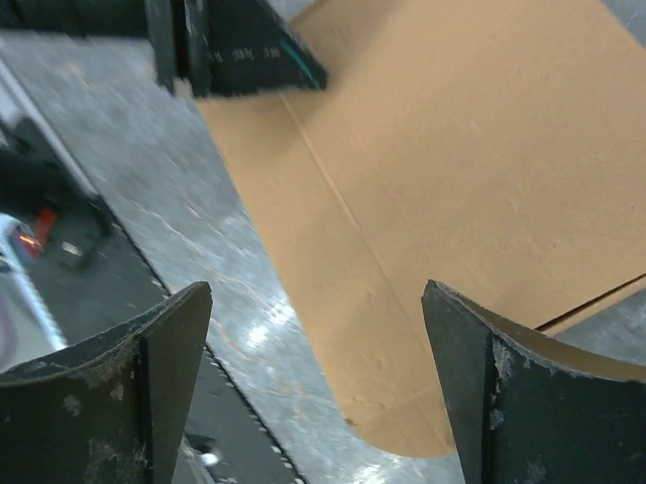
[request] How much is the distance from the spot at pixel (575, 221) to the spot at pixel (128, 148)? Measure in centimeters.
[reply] Straight line: 38.3 cm.
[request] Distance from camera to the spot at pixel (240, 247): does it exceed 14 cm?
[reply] yes
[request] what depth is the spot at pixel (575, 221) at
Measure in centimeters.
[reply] Looks like 20.7 cm.
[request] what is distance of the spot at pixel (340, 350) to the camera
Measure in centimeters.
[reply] Close to 23.2 cm.
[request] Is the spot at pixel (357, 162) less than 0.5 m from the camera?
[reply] yes
